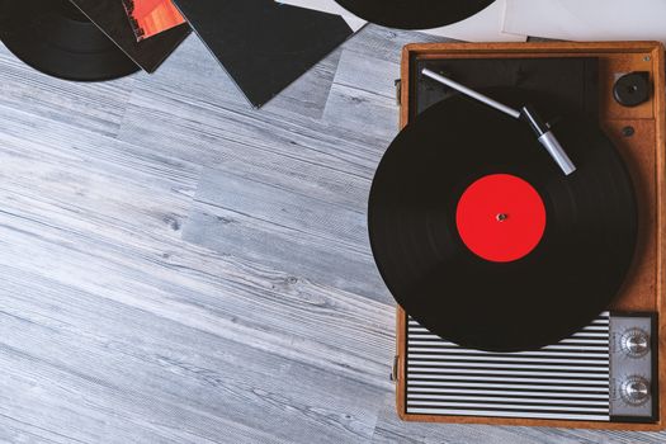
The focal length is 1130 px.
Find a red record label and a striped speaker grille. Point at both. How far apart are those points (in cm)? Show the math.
Red record label: at (500, 217), depth ≈ 127.1 cm
Striped speaker grille: at (510, 378), depth ≈ 128.0 cm
Difference in the image plane ≈ 18.3 cm
Depth difference = 128.0 - 127.1 = 0.9 cm
Distance = √(difference in the image plane² + depth difference²) = √(18.3² + 0.9²) = 18.3 cm
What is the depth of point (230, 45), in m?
1.530
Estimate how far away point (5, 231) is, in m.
1.608
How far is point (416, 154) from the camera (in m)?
1.287
